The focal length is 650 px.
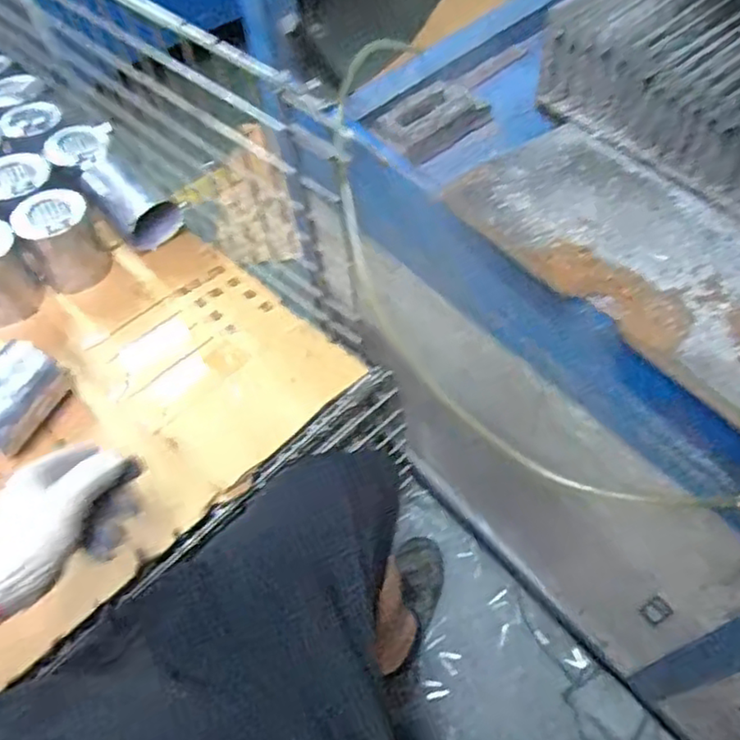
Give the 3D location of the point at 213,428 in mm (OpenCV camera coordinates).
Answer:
(-191, 71, 803)

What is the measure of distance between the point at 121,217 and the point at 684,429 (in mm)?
774

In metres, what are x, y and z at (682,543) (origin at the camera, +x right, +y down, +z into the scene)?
(0.293, 0.162, 0.609)

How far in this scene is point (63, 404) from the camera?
80.9 cm

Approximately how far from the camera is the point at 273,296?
915mm

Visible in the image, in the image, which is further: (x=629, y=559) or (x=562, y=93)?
(x=629, y=559)

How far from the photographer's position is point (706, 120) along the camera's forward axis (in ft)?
1.658

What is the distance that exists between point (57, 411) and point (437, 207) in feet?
1.772

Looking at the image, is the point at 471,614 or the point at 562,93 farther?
the point at 471,614

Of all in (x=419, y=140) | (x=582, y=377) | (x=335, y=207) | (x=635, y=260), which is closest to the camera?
(x=635, y=260)

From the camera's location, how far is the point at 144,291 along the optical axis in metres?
0.918

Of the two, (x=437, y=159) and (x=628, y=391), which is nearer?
(x=628, y=391)

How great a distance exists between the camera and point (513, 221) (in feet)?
1.674

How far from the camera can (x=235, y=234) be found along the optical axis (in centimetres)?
84.2

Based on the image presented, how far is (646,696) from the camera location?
0.920 metres

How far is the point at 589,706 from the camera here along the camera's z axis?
1.055 m

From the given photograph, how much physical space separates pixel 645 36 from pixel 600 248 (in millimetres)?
191

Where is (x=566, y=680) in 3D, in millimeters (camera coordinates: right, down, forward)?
(322, 507, 1082)

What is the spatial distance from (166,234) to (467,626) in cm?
82.1

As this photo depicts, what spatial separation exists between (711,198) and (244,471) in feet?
1.825

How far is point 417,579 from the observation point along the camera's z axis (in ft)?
3.688

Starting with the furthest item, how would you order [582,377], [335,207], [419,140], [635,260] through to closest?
[419,140], [335,207], [582,377], [635,260]

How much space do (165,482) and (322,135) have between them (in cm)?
43.8
